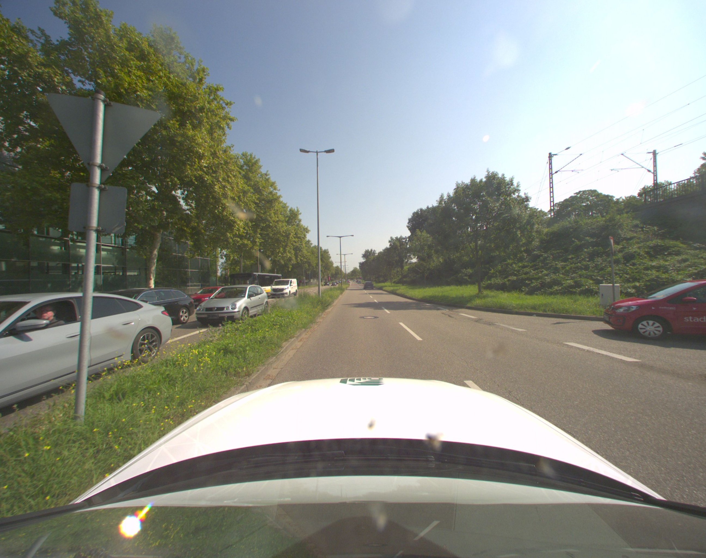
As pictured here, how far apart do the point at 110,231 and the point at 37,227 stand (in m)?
7.75

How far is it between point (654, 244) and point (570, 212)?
46.1 meters

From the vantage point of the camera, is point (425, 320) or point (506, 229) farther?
point (506, 229)

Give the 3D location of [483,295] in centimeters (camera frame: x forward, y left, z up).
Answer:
(1811, -864, -122)

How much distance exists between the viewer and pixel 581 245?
1841 centimetres

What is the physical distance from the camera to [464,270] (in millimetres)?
28021

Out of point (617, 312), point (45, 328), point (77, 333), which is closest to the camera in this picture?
point (45, 328)

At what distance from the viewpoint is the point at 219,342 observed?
17.3 feet

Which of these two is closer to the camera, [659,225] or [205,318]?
[205,318]

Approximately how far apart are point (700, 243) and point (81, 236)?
1489 inches

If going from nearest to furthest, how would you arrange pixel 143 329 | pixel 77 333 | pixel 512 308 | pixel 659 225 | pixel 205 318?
1. pixel 77 333
2. pixel 143 329
3. pixel 205 318
4. pixel 512 308
5. pixel 659 225

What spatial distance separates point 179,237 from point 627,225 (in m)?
35.6

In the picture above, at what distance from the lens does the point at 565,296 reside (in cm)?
1353

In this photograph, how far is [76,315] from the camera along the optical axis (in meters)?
4.16

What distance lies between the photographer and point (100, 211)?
15651 millimetres

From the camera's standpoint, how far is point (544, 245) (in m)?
21.4

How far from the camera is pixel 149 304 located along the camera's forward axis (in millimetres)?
5539

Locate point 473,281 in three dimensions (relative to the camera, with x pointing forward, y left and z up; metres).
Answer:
(26.94, -11.75, -0.38)

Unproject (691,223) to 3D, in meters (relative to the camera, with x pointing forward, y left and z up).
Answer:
(17.11, -21.62, 3.44)

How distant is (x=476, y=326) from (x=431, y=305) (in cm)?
797

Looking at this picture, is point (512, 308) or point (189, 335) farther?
point (512, 308)

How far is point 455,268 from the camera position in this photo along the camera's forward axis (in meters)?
32.6

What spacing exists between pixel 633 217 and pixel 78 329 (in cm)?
2994
